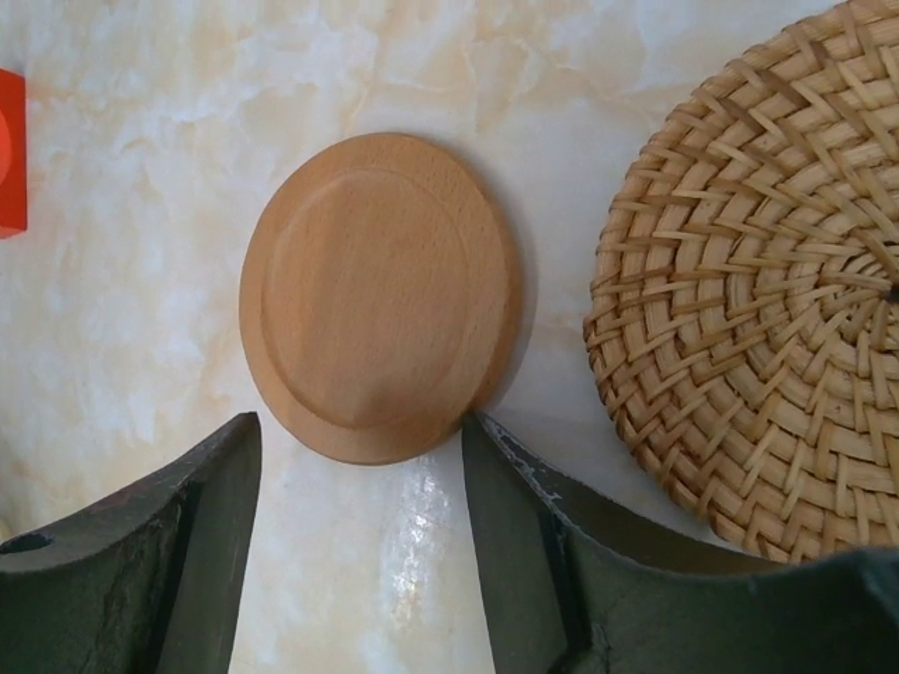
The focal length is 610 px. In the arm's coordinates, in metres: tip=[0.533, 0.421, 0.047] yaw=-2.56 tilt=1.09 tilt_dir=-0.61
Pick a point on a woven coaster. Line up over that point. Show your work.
Woven coaster: pixel (794, 281)
Where the gripper would land: (387, 423)
Gap right in the image ≈ 0.090 m
Gap up in the image ≈ 0.027 m
Image right, in the arm's axes = (cos(yaw), sin(yaw)) = (cos(-2.56), sin(-2.56)) = (-0.836, -0.549)
Image up, in the arm's axes = (-sin(yaw), cos(yaw)) = (0.549, -0.836)
Move = gap right × image right + gap up × image up = 0.090 × (-0.836, -0.549) + 0.027 × (0.549, -0.836) = (-0.060, -0.072) m
New position = tip + move = (0.533, 0.421) + (-0.060, -0.072) = (0.473, 0.349) m
Distance to move = √((-0.060)² + (-0.072)²) = 0.094 m
Lined up before moving (within 0.02 m)? 0.094 ≥ 0.02, so no
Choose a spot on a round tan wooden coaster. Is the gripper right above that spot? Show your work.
Round tan wooden coaster: pixel (378, 296)
Where the gripper would land: (387, 423)
Gap right in the image ≈ -0.002 m
Gap up in the image ≈ 0.032 m
Image right, in the arm's axes = (cos(yaw), sin(yaw)) = (cos(-2.56), sin(-2.56)) = (-0.836, -0.549)
Image up, in the arm's axes = (-sin(yaw), cos(yaw)) = (0.549, -0.836)
Move = gap right × image right + gap up × image up = -0.002 × (-0.836, -0.549) + 0.032 × (0.549, -0.836) = (0.019, -0.026) m
New position = tip + move = (0.533, 0.421) + (0.019, -0.026) = (0.552, 0.395) m
Distance to move = √(0.019² + (-0.026)²) = 0.032 m
Lined up (within 0.02 m)? 0.032 ≥ 0.02, so no
